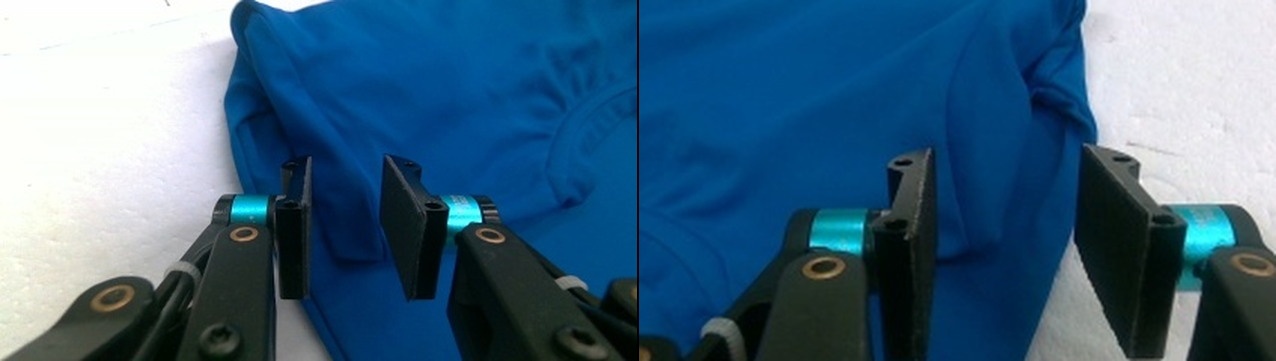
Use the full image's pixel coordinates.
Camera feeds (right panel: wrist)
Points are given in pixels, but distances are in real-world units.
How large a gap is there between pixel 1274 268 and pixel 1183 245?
12mm

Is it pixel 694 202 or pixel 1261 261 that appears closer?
pixel 1261 261

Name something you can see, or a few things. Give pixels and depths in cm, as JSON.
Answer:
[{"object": "shirt", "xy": [711, 90], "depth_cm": 19.9}]

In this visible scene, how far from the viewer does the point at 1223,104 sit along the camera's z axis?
5.55 inches

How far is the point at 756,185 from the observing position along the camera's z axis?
0.17m

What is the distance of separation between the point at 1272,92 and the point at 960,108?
0.09m

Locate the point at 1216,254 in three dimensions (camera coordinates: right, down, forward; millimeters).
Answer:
(38, 11, 71)

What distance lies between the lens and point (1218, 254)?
0.07m

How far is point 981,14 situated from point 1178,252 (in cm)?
10.9

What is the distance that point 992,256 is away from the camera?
0.12m

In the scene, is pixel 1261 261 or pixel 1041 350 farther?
pixel 1041 350

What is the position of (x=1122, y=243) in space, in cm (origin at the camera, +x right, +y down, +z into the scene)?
(2.9, 1.1, 8.6)

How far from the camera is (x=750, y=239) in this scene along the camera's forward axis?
15.5cm

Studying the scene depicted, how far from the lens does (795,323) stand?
5.9 centimetres

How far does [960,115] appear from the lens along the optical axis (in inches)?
5.60

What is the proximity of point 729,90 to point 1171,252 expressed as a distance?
0.18 meters

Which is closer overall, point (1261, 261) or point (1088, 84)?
point (1261, 261)

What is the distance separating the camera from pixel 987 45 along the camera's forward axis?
0.487 feet
